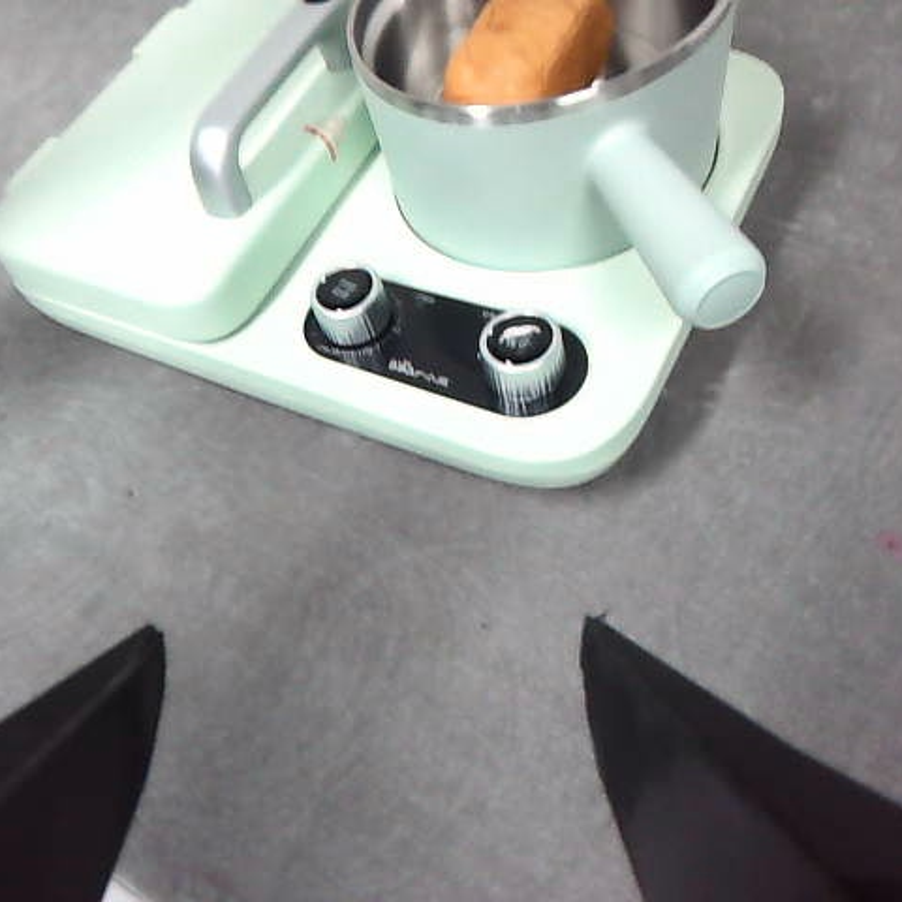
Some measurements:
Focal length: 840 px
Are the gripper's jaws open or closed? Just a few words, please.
Wide open
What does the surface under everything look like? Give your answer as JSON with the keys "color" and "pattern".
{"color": "gray", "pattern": "mottled"}
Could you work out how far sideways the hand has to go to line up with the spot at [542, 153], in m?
0.065 meters right
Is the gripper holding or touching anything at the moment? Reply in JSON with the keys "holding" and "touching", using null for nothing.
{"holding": null, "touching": null}
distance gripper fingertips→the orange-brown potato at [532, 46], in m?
about 0.290 meters
